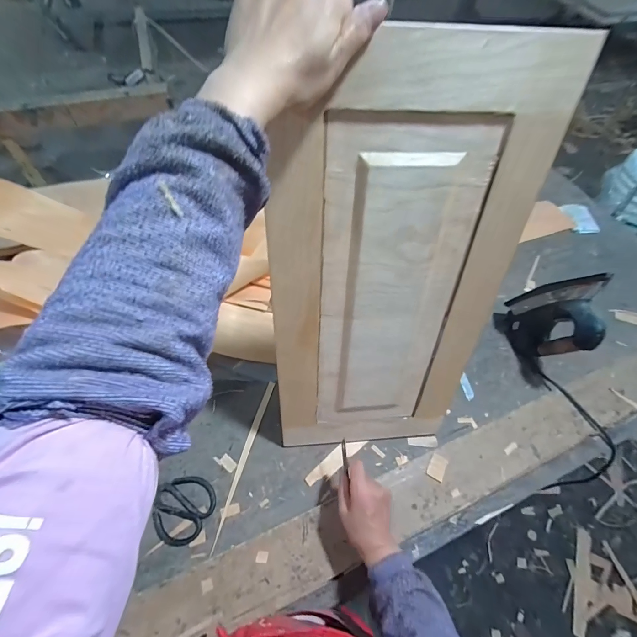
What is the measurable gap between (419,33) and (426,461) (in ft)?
2.097

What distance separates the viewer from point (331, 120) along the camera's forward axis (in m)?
0.302

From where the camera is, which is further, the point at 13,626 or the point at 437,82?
the point at 437,82

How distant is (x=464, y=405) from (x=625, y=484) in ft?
5.180

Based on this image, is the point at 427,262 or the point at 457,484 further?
the point at 457,484

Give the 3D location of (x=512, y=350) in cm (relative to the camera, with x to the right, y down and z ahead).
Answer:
(47.0, 7.7, 77.3)

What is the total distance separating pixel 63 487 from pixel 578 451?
856 mm

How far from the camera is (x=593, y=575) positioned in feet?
4.339

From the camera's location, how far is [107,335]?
0.157 metres

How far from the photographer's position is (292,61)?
0.730ft

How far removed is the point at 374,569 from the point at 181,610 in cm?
30.9

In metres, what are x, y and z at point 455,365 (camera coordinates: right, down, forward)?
(0.222, 0.077, 0.517)

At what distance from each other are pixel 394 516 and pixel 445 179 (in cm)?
54.7

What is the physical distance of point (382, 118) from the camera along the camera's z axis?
311 mm

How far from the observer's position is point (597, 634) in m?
1.244

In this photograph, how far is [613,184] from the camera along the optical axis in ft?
4.670

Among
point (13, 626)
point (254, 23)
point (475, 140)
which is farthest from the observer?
point (475, 140)

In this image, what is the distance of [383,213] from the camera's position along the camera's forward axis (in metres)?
0.357

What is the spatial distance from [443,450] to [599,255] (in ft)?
2.970

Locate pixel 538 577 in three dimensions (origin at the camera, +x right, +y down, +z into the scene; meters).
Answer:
(0.903, 1.063, 1.310)

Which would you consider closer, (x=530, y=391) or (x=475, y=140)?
(x=475, y=140)

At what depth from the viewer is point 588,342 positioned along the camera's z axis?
1.943 ft

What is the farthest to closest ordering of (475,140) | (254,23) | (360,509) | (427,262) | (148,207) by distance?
1. (360,509)
2. (427,262)
3. (475,140)
4. (254,23)
5. (148,207)
